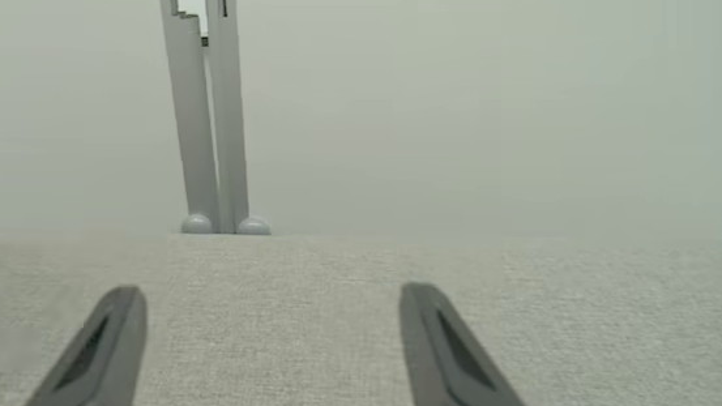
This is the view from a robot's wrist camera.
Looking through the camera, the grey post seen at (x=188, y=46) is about 27 in away.
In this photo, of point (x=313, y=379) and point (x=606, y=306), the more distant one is point (x=606, y=306).
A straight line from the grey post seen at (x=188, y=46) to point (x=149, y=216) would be 8 in long.
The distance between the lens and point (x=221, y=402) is 11 in.
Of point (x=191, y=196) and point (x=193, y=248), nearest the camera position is point (x=193, y=248).
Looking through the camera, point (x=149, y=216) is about 30 in away.
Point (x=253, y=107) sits 28 in from the camera.
